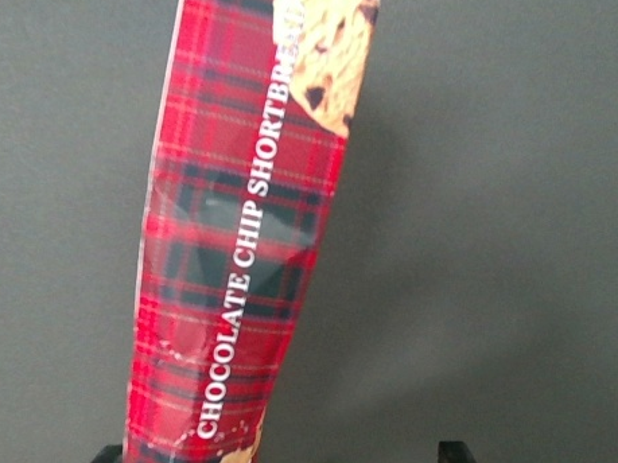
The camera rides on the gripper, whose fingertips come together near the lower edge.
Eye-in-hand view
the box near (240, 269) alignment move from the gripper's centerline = Left 0.2 in, up 2.4 in.
